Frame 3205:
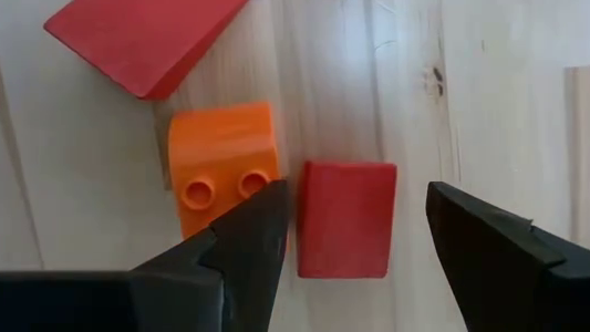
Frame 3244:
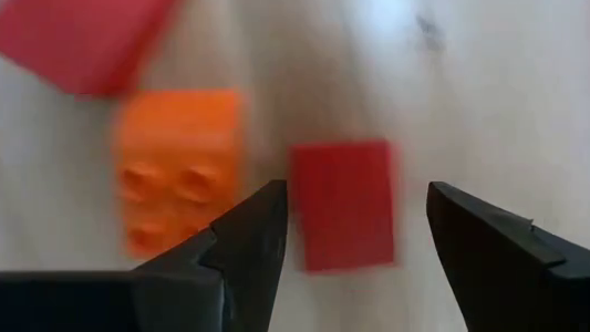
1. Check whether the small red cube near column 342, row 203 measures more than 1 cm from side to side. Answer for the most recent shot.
yes
